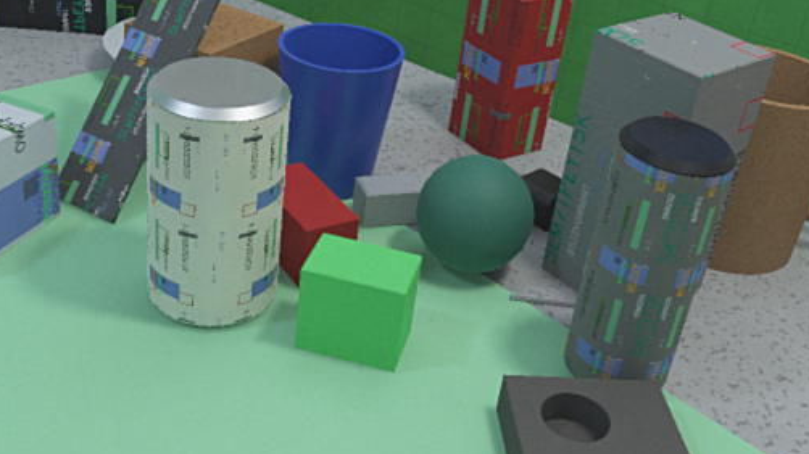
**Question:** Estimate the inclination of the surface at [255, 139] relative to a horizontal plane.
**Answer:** 90 degrees

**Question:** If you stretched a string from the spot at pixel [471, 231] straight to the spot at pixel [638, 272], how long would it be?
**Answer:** 10.8 cm

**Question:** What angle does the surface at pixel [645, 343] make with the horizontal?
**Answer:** 90 degrees

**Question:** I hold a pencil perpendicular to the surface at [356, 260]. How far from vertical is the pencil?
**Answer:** 0 degrees

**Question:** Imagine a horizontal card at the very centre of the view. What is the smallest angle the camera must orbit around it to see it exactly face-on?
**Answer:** 58 degrees

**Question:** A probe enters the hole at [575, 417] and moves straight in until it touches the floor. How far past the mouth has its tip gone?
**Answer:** 1.6 cm

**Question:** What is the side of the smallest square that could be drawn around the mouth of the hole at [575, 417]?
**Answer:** 3.2 cm

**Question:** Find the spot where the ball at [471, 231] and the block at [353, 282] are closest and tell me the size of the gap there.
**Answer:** 4.5 cm

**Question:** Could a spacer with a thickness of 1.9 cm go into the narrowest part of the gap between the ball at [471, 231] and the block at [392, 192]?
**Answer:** Nope

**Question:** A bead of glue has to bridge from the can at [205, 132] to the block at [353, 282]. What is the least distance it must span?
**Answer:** 2.1 cm

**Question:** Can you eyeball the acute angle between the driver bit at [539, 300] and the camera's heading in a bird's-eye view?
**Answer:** 88 degrees

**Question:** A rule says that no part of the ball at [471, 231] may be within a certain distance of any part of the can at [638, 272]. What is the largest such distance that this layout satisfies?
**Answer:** 5.2 cm

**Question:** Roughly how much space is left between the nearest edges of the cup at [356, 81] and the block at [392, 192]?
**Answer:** 1.0 cm

